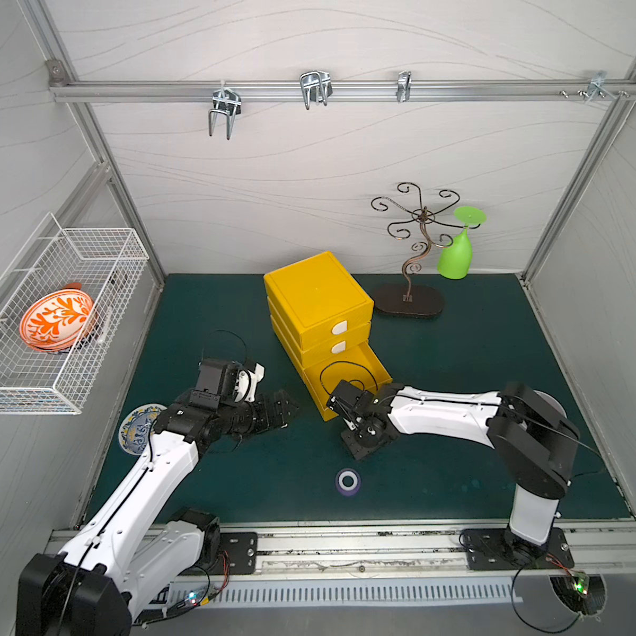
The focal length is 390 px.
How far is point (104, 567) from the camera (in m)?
0.40
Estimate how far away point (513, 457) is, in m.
0.47
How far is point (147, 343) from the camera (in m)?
1.08
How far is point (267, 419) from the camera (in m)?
0.69
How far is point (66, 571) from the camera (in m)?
0.41
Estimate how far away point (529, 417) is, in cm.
53.3
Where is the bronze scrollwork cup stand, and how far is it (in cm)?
(404, 300), 115.8 cm
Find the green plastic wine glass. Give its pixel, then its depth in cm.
(454, 261), 97.6 cm
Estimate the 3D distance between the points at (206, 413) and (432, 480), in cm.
52.5
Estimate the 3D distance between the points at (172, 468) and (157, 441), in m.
0.05
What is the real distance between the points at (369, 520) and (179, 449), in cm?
46.9
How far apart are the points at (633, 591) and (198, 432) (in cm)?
83.6
